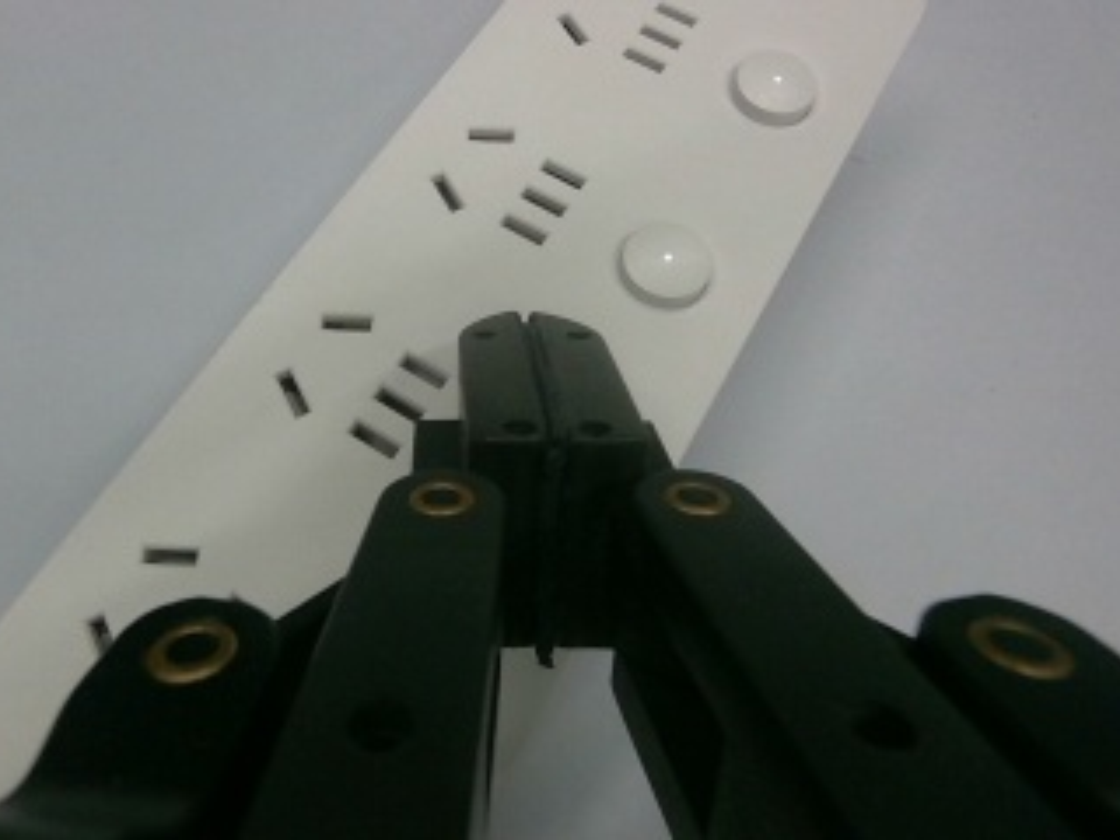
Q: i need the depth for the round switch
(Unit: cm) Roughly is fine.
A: 12 centimeters
